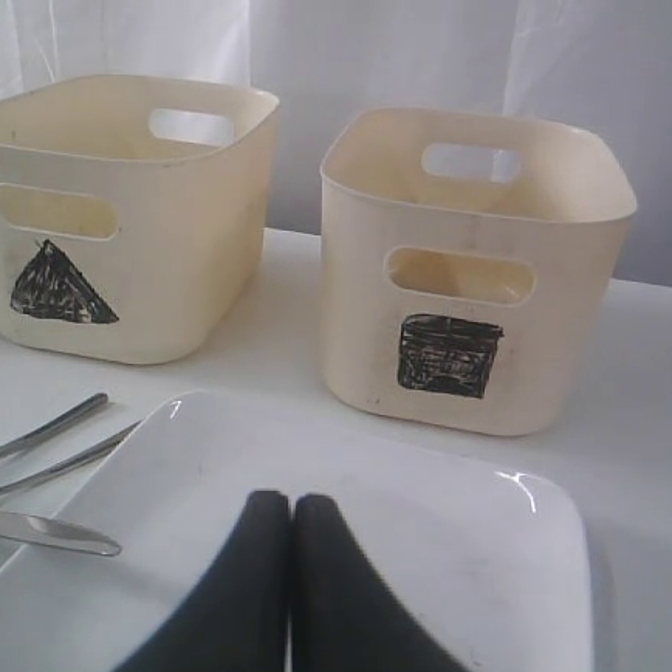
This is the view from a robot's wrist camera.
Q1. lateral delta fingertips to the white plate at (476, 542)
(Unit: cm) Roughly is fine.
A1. right by 9 centimeters

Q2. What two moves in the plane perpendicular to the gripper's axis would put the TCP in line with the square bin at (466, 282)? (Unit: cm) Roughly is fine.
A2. right by 13 centimeters / down by 8 centimeters

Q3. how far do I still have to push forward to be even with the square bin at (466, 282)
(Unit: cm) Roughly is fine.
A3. 41 centimeters

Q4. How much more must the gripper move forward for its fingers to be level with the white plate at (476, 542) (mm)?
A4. 209 millimeters

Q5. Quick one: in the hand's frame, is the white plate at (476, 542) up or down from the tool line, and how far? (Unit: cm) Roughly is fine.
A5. down by 15 centimeters

